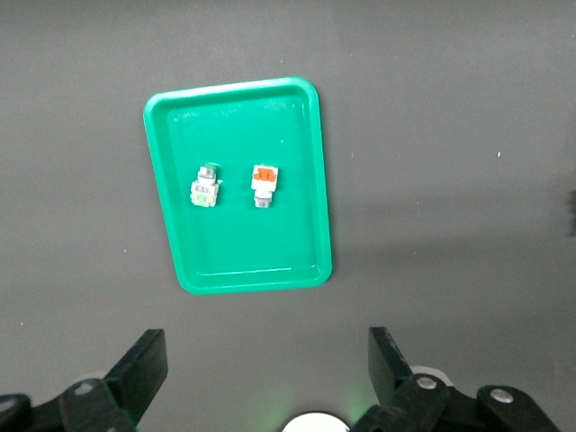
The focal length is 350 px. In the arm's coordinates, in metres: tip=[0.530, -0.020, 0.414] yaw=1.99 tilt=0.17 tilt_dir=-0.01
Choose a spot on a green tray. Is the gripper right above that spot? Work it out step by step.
Green tray: at (232, 247)
Spot straight below the gripper: (302, 195)
Error right in the image ≈ -0.122 m
Error up in the image ≈ -0.088 m
Image right, in the arm's axes = (cos(yaw), sin(yaw)) = (cos(1.99), sin(1.99)) = (-0.407, 0.913)
Image up, in the arm's axes = (-sin(yaw), cos(yaw)) = (-0.913, -0.407)
Move = error right × image right + error up × image up = -0.122 × (-0.407, 0.913) + (-0.088) × (-0.913, -0.407) = (0.130, -0.076) m
Goal = tip + move = (0.530, -0.020) + (0.130, -0.076) = (0.660, -0.096) m
Length of the move = √(0.130² + (-0.076)²) = 0.151 m
Lined up (within 0.02 m)? 0.151 ≥ 0.02, so no
